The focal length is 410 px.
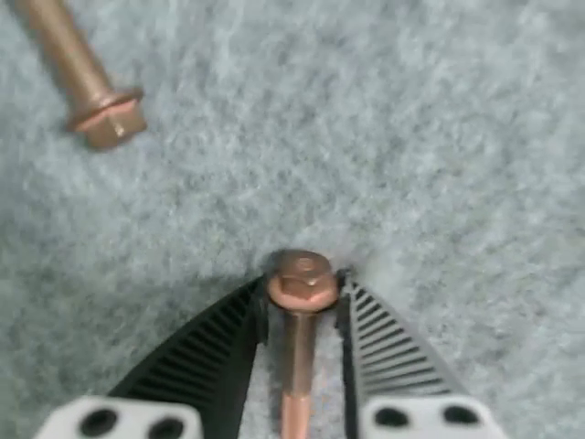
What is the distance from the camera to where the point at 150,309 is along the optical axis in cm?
13.1

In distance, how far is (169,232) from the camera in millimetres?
120

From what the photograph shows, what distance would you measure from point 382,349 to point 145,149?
78mm

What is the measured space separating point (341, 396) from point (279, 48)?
0.369 ft

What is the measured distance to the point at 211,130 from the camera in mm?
108

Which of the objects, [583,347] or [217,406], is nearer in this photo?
[217,406]

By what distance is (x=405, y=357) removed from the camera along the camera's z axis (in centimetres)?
8.7

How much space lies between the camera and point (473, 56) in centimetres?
9.7

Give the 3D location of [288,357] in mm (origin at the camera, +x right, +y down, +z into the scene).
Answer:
(-1, 41, 123)

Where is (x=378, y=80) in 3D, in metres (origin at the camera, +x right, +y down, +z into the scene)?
(0.021, -0.034, 0.100)

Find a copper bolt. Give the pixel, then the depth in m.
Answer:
[301,320], 0.115 m

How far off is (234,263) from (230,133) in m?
0.039

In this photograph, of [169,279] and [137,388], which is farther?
[169,279]

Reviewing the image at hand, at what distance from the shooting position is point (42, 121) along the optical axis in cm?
10.9

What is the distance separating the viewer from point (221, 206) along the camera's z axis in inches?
4.56

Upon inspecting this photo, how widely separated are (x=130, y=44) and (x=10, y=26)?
0.030m

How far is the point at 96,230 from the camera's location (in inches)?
4.77

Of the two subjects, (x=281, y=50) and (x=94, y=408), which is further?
(x=281, y=50)
